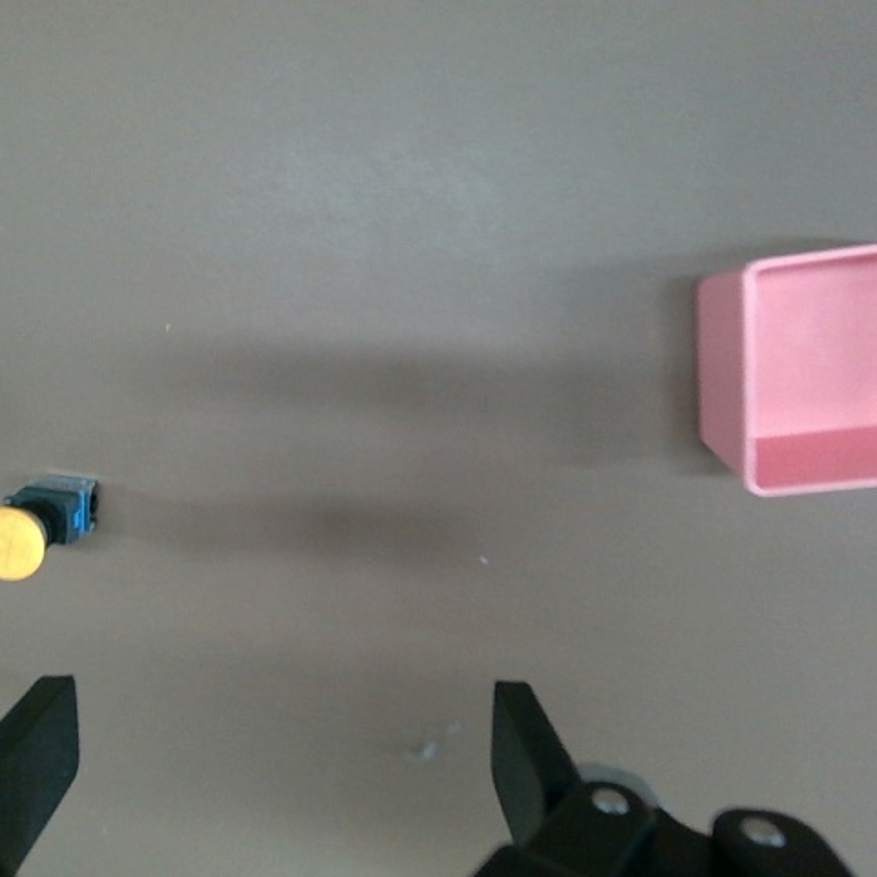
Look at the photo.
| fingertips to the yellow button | 250 millimetres. |
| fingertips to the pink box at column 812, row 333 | 360 millimetres. |
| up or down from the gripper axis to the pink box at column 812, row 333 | Up. |
